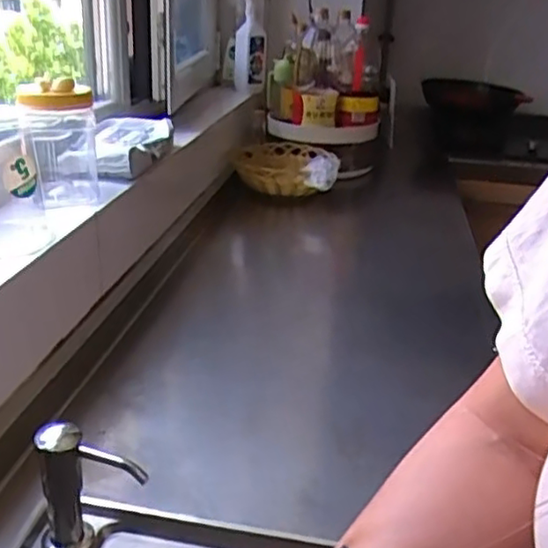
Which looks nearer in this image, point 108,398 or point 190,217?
point 108,398

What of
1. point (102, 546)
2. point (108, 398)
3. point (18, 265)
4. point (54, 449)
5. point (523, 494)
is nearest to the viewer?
point (523, 494)

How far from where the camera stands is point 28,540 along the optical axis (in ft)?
1.88

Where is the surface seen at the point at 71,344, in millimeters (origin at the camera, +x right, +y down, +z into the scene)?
(-234, 82, 748)

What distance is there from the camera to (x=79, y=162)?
93.2 centimetres

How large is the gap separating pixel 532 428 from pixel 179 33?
128.8 cm

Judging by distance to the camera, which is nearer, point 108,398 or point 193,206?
point 108,398

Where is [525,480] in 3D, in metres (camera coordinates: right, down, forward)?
(0.132, 0.108, 0.347)

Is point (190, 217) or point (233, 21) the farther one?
point (233, 21)

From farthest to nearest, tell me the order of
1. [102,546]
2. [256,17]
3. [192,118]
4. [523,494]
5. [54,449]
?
[256,17] > [192,118] > [102,546] > [54,449] > [523,494]

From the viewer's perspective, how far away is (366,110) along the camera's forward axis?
1586 millimetres

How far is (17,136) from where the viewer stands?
2.384 ft

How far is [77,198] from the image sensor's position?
86.8cm

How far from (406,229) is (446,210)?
12.8 centimetres

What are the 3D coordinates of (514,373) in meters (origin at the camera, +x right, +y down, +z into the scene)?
(0.123, 0.051, 0.338)

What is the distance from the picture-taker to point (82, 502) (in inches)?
23.56

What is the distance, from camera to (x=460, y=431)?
370mm

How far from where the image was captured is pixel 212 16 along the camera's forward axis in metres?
1.63

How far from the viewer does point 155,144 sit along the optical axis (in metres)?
1.03

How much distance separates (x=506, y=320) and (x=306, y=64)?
129.2 cm

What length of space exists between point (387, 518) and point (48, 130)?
0.60 meters

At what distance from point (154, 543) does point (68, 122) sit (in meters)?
0.49

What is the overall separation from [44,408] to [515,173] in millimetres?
1617
